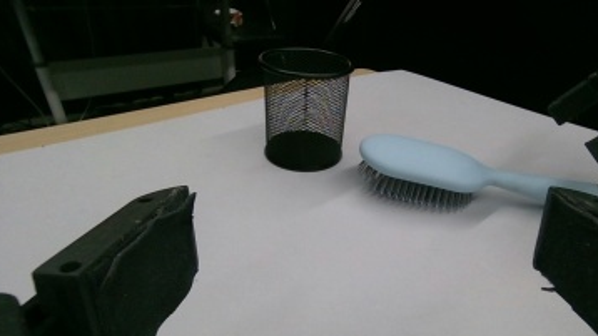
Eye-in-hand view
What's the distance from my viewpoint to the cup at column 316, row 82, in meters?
approx. 0.312 m

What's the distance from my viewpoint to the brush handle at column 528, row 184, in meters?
approx. 0.330 m

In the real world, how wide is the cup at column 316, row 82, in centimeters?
approx. 7.4 cm

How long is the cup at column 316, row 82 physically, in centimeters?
approx. 12.5 cm

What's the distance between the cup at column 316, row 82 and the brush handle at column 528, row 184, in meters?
approx. 0.212 m

